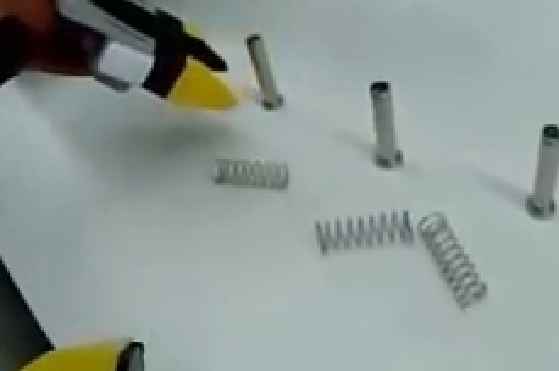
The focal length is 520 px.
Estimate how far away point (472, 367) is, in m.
0.216
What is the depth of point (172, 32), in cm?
33.7
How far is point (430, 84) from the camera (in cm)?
37.7
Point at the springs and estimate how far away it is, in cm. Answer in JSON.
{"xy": [367, 235], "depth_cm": 28.4}
